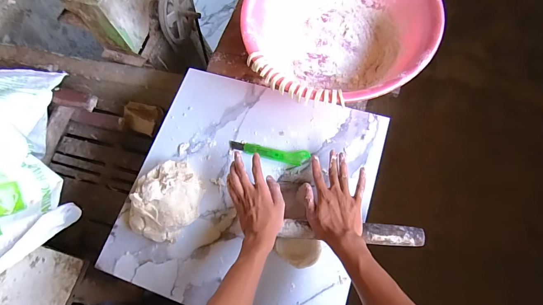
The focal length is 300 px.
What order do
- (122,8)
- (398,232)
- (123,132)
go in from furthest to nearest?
(123,132)
(122,8)
(398,232)

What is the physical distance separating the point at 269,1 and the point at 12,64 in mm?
1008

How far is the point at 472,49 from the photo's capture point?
1.78 meters

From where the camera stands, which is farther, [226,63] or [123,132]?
[123,132]

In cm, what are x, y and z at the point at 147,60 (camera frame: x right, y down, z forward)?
(-41.0, -30.4, 98.6)

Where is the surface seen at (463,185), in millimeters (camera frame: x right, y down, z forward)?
(909, 157, 1410)

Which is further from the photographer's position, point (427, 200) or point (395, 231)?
point (427, 200)

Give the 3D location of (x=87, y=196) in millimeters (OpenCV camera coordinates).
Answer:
(-643, 153, 1038)

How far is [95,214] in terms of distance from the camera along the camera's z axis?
1.01 metres

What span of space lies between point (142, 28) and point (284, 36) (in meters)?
0.53

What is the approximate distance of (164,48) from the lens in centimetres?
103.9

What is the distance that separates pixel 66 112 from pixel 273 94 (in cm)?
79.6

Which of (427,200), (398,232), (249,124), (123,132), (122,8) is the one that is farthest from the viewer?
(427,200)

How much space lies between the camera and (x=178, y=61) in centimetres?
108.9

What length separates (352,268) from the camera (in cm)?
45.0

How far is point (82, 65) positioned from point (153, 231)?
78.7cm

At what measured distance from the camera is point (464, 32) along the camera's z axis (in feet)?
5.78

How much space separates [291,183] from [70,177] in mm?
883

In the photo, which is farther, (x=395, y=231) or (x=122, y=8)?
(x=122, y=8)

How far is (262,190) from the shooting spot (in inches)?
21.25

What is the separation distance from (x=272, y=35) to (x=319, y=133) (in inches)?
10.75

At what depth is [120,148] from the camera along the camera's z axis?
1088 millimetres

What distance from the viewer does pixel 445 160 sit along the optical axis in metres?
1.44
